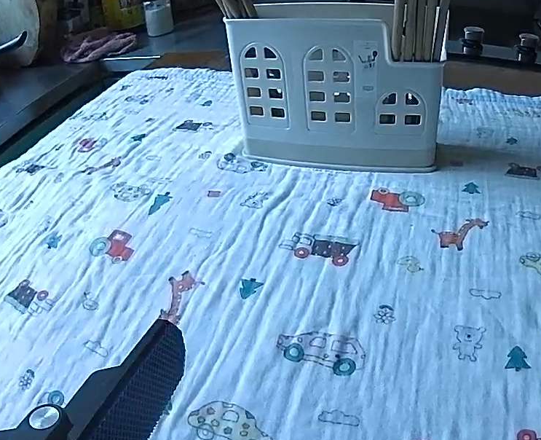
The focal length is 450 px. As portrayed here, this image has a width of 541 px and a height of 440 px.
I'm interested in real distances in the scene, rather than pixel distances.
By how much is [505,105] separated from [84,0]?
0.97 m

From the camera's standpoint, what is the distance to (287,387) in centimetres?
24.5

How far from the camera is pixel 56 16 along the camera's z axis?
2.861 feet

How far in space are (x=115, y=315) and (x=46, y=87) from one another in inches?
26.69

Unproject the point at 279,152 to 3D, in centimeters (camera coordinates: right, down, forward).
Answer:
(0.8, -6.5, 43.3)

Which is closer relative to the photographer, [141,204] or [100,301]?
[100,301]

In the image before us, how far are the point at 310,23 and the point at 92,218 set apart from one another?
0.26 m

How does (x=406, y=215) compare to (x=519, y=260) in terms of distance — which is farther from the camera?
(x=406, y=215)

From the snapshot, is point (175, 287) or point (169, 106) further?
point (169, 106)

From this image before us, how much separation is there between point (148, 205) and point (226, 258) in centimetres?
10.9

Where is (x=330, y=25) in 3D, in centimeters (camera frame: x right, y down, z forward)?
(4.3, -15.5, 33.4)

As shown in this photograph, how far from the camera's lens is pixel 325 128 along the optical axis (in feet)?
1.30

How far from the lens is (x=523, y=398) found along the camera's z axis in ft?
0.69

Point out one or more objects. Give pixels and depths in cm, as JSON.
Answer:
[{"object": "printed cloth", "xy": [363, 285], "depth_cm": 29.7}]

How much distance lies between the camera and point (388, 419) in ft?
0.72

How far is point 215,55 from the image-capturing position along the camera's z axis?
74.6cm

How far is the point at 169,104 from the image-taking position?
23.20 inches

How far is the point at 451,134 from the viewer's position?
17.58 inches
